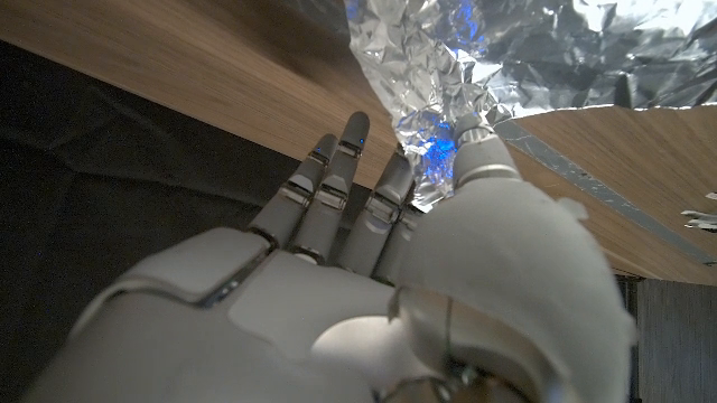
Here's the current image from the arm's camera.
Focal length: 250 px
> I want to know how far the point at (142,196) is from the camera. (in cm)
31.1cm.
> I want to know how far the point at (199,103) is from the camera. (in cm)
28.3cm.
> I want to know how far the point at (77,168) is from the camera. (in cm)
29.2cm.
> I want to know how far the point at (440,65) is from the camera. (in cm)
10.8cm.
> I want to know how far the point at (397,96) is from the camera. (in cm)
11.4cm.
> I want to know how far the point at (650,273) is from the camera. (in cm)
51.5cm.
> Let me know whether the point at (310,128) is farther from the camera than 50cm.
No.
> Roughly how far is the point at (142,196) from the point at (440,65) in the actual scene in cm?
37.2cm.
